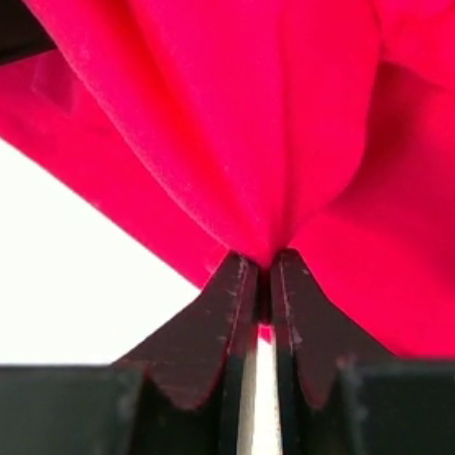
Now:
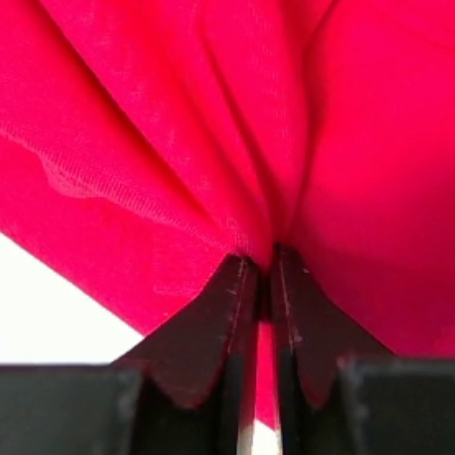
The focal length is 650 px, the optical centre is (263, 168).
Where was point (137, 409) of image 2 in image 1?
on the gripper
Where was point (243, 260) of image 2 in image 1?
on the gripper
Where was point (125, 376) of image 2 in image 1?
on the gripper
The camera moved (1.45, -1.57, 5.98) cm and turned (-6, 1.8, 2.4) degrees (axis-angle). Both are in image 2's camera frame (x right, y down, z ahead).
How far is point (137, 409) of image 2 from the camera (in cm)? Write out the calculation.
In image 1: it moves with the camera, so can't triangulate
Depth by eye ~ 3.4 cm
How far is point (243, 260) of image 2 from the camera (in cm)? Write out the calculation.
In image 1: it moves with the camera, so can't triangulate
Depth by eye ~ 12.9 cm
